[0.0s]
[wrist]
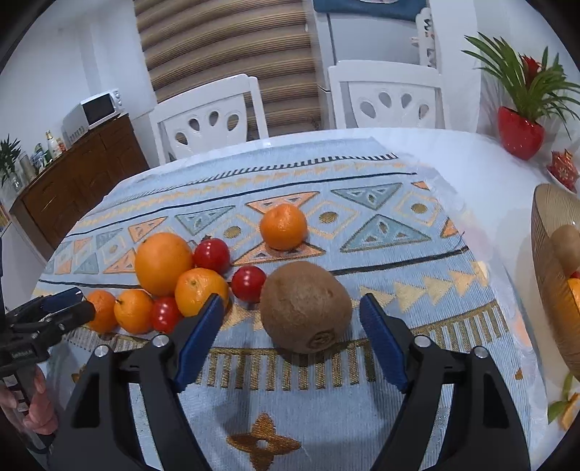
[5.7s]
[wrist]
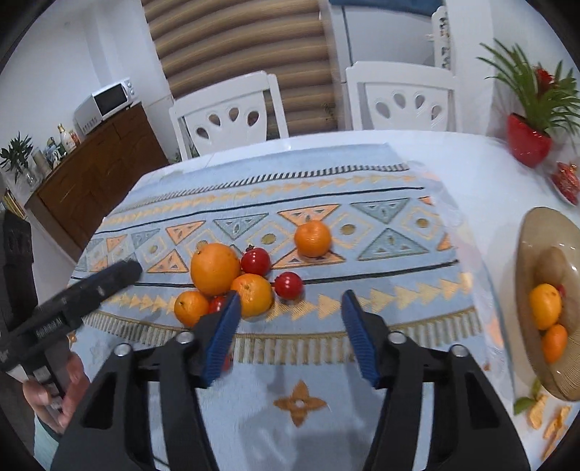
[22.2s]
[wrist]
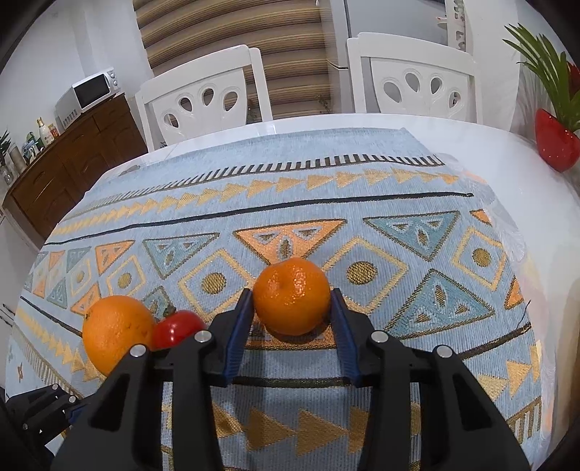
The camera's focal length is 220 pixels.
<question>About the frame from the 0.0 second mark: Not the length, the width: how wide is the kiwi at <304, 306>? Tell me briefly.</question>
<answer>Around 2.0 in across.</answer>
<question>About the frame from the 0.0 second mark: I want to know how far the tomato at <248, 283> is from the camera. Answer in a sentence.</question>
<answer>That's 6.3 in.</answer>
